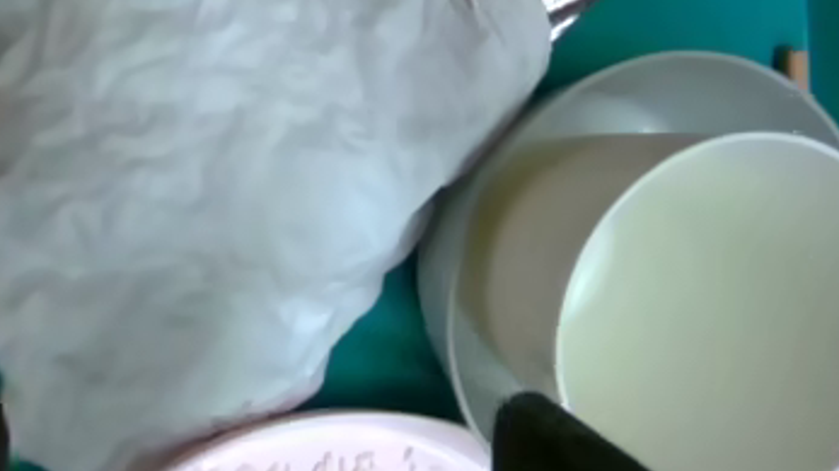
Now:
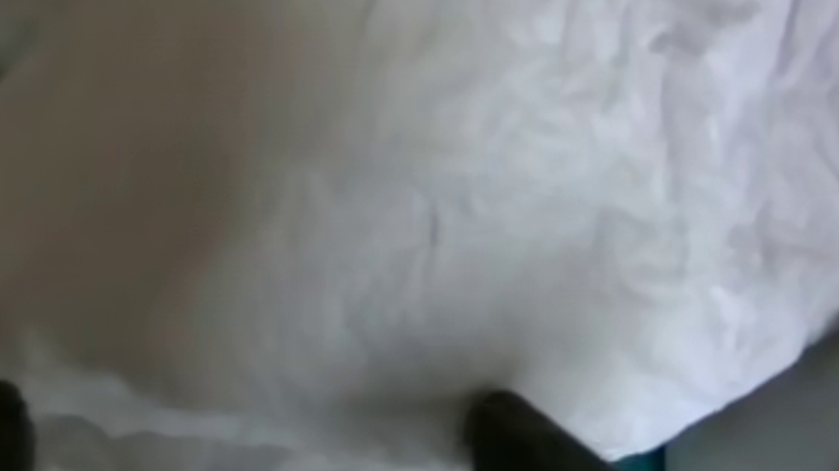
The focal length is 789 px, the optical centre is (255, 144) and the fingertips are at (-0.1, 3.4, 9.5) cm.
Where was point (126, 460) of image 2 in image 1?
[78, 290]
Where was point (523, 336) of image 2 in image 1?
[294, 175]
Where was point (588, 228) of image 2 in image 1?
[321, 113]
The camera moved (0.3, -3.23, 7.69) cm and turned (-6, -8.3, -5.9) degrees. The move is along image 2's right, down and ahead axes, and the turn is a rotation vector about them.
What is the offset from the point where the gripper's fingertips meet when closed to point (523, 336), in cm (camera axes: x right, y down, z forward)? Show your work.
Match in image 1: (294, 175)
Lens distortion: small
Without the rotation = (294, 175) rotated by (6, 8.3, 5.9) degrees = (411, 102)
Parallax in y = 102 − 336 = -234 px
Pixels from centre = 102 − 144 = -42 px
Depth = (focal length × move down − pixels from centre × move ahead) / parallax = (789 × (-3.23) − (-42) × 7.69) / (-234) = (-2548.47 − (-322.98)) / (-234) = -2225.49 / (-234) = 9.5 cm
Right of the camera = (x − centre x) × depth / focal length = (523 − 255) × 9.5 / 789 = 3.2 cm
Down from the camera = (y − centre y) × depth / focal length = (336 − 144) × 9.5 / 789 = 2.3 cm
From the fingertips = (right, down, depth) − fingertips = (3.2, 2.3, 9.5) − (-0.1, 3.4, 9.5) = (3.3, -1.1, 0.0) cm
Would the fingertips close on that exact spot? maybe
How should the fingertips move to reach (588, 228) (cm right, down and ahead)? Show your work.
Match in image 1: (321, 113)
Lens distortion: small
Without the rotation = (321, 113) rotated by (6, 8.3, 5.9) degrees = (447, 41)
Parallax in y = 41 − 228 = -187 px
Pixels from centre = 41 − 144 = -103 px
Depth = (focal length × move down − pixels from centre × move ahead) / parallax = (789 × (-3.23) − (-103) × 7.69) / (-187) = (-2548.47 − (-792.07)) / (-187) = -1756.4 / (-187) = 9.4 cm
Right of the camera = (x − centre x) × depth / focal length = (588 − 255) × 9.4 / 789 = 4.0 cm
Down from the camera = (y − centre y) × depth / focal length = (228 − 144) × 9.4 / 789 = 1.0 cm
From the fingertips = (right, down, depth) − fingertips = (4.0, 1.0, 9.4) − (-0.1, 3.4, 9.5) = (4.1, -2.4, -0.1) cm
Would the fingertips close on that exact spot? no
